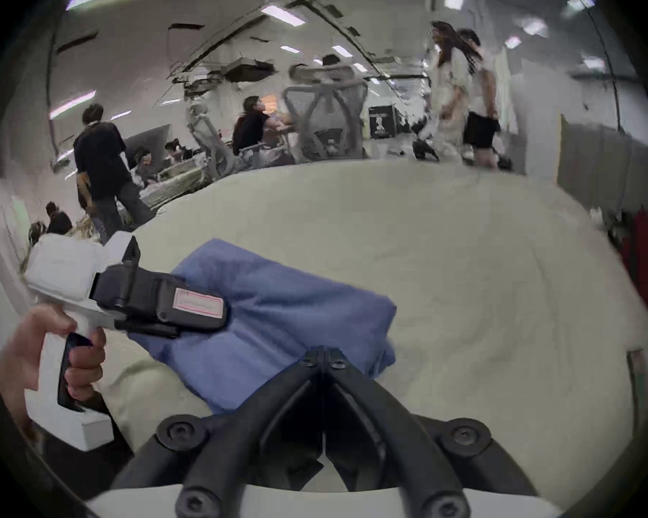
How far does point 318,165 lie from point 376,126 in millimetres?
6203

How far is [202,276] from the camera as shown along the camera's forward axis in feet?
0.585

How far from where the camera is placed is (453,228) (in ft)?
1.075

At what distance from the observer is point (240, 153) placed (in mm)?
1507

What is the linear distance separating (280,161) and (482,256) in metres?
1.787

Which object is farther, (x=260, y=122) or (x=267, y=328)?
(x=260, y=122)

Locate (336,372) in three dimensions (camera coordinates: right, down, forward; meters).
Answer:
(0.006, 0.050, 0.082)

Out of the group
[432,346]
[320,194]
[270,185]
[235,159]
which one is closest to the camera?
[432,346]

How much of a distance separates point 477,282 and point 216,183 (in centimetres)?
137.3

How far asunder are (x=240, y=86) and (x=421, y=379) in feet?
29.105

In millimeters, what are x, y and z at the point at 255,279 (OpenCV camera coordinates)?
(-57, 17, 165)

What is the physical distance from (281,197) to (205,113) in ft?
4.466

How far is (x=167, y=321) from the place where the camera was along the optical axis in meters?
0.123

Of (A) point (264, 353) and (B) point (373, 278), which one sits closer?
(A) point (264, 353)

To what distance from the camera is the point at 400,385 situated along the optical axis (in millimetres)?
147

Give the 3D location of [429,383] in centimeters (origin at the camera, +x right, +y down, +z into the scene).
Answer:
(9.1, 10.9, 14.2)

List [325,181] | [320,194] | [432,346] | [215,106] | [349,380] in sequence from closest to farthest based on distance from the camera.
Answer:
[349,380], [432,346], [320,194], [325,181], [215,106]

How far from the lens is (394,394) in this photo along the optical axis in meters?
0.142

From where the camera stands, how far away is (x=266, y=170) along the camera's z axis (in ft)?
3.632

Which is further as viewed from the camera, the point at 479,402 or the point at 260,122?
the point at 260,122

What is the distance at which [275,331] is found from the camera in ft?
0.440

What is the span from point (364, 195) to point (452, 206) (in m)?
0.221

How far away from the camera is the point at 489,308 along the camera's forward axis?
7.33 inches
